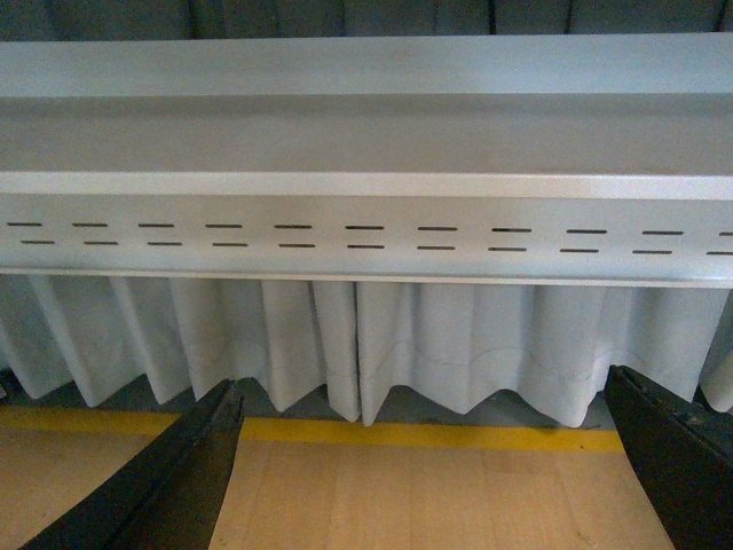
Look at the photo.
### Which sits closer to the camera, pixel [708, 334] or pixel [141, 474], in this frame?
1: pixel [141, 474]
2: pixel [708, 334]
1

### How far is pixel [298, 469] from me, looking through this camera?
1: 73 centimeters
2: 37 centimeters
1

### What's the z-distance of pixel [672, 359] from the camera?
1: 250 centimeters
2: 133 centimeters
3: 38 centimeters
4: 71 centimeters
4

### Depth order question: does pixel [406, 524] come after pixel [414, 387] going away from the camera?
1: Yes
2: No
2

